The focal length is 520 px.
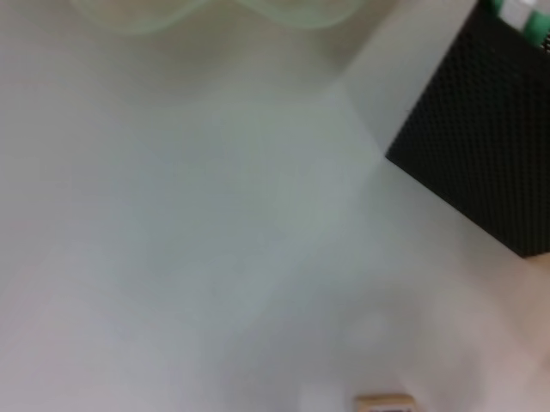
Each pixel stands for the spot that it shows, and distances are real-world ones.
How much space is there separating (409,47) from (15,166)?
18.2cm

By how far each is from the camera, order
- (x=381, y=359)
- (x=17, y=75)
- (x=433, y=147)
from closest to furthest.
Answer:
(x=433, y=147), (x=381, y=359), (x=17, y=75)

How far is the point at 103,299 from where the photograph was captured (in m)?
0.21

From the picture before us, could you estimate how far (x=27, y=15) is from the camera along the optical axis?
245mm

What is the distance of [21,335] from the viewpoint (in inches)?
8.33

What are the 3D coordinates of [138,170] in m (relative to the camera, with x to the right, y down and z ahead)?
(-0.062, -0.016, 0.226)

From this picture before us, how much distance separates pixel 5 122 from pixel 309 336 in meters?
0.16

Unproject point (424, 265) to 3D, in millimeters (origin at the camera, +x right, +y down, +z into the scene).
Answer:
(59, 24, 215)

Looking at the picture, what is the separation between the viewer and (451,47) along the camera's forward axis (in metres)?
0.13

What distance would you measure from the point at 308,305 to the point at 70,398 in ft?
0.33

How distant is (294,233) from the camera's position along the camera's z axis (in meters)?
0.22

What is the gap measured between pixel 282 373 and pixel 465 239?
0.305 feet

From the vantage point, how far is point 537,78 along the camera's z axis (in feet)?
0.39

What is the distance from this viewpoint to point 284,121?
23.0 centimetres

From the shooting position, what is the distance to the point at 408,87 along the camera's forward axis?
9.17 inches

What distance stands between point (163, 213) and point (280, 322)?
0.07m

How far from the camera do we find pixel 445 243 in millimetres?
217

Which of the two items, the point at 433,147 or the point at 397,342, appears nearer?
the point at 433,147

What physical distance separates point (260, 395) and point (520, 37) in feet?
0.51

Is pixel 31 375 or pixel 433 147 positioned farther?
pixel 31 375

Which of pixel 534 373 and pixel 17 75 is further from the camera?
pixel 17 75

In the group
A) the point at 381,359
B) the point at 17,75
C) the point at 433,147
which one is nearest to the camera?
the point at 433,147

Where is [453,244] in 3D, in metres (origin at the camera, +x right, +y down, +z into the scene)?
(0.072, 0.015, 0.217)
